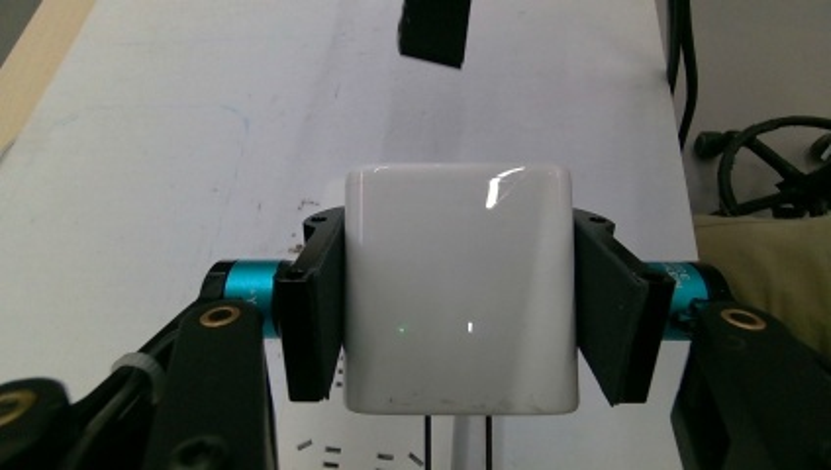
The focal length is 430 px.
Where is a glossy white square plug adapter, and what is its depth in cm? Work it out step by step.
Pixel: (463, 349)
Endpoints: (347, 289), (573, 289)
Size in pixels = 573 − 347 = 226 px
Physical size ≈ 4.0 cm
Distance from the camera = focal length × physical size / size in pixels = 430 × 4.0 / 226 = 7.6 cm
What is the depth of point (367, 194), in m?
0.078
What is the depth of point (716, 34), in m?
1.130
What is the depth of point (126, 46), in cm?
37.6
